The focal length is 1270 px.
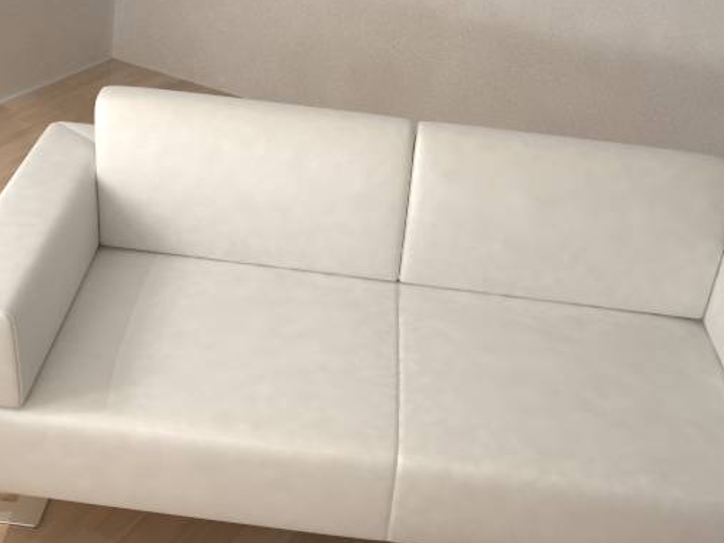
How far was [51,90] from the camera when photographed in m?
4.72

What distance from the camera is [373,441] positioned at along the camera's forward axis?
245 cm

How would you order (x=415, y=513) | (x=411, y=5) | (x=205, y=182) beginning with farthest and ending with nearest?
(x=411, y=5) > (x=205, y=182) > (x=415, y=513)

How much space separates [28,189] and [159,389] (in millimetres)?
563

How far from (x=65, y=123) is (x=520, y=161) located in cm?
110

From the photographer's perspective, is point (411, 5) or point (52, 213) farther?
point (411, 5)

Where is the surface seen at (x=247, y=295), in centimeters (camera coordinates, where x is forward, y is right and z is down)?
(281, -25, 5)

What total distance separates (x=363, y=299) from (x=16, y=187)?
2.61ft

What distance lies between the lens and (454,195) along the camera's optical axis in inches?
113

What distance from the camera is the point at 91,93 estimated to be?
15.6ft

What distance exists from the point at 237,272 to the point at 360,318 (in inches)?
12.3

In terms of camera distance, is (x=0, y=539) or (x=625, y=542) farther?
(x=0, y=539)

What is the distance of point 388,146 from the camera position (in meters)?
2.86

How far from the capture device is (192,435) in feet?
7.95

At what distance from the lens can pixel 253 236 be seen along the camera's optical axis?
2.90m

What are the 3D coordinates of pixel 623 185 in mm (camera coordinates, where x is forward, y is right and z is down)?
(2876, 583, -192)

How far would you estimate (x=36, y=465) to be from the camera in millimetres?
2457

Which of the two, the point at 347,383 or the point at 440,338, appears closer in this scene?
the point at 347,383

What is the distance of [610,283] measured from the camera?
2930 millimetres

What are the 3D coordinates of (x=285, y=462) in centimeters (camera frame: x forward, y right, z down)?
(244, -14, 34)

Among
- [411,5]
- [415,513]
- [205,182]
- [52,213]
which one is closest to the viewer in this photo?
[415,513]

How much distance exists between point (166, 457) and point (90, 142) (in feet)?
2.90

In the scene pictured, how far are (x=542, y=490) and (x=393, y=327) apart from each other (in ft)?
1.63
